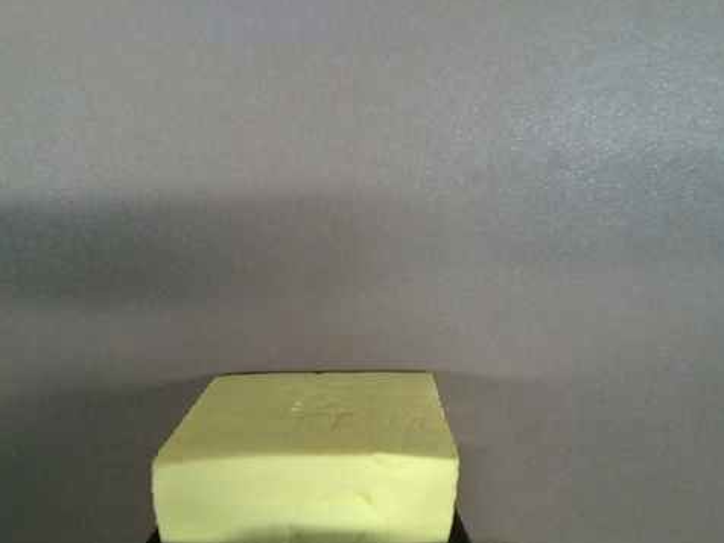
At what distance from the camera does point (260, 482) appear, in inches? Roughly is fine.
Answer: 5 in
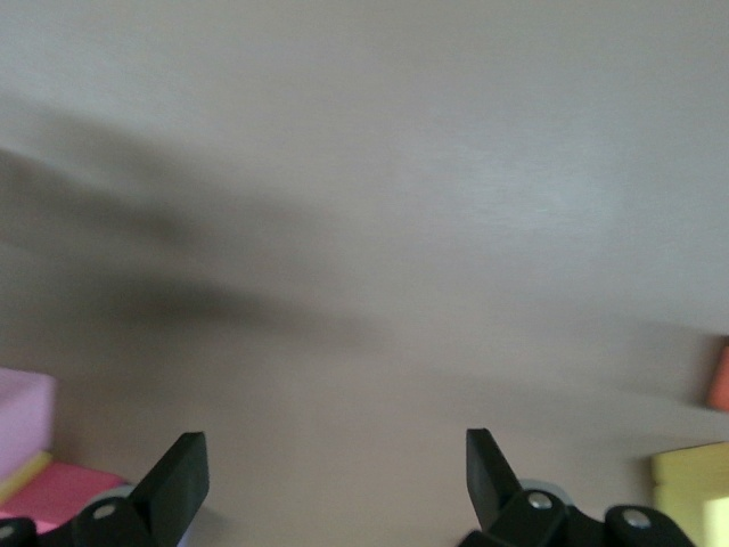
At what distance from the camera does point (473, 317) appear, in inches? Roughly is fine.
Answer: 14 in
